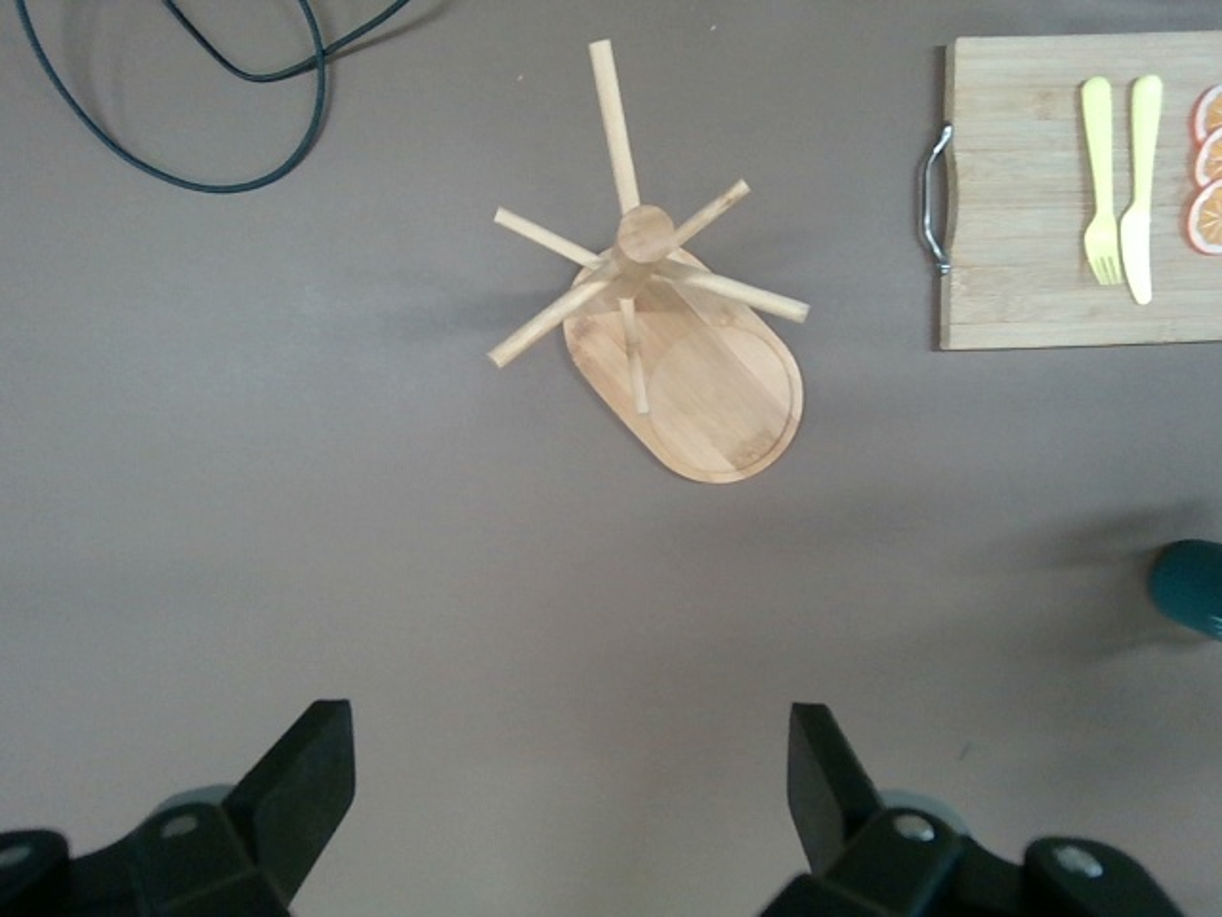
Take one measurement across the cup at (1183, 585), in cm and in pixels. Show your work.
Physical size: about 7.5 cm
Endpoints: (1183, 539), (1183, 627)
Size in pixels = 627 - 539 = 88 px
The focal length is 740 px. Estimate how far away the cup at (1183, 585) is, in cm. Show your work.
Distance from the camera = focal length * physical size / size in pixels = 740 * 7.5 / 88 = 63.1 cm
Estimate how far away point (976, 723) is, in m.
0.66
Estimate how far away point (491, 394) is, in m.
0.61
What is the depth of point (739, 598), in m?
0.64
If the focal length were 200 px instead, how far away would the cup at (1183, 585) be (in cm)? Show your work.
Distance from the camera = focal length * physical size / size in pixels = 200 * 7.5 / 88 = 17.0 cm
